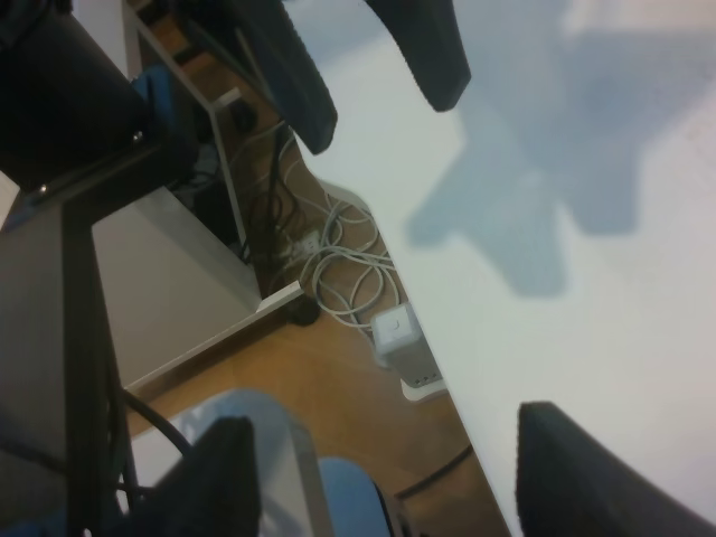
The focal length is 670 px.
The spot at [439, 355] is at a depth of 28.5 centimetres.
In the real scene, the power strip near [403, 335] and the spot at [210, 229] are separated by 39.9 centimetres, point to point.
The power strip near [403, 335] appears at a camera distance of 82.6 centimetres.
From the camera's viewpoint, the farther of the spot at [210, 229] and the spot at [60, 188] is the spot at [210, 229].
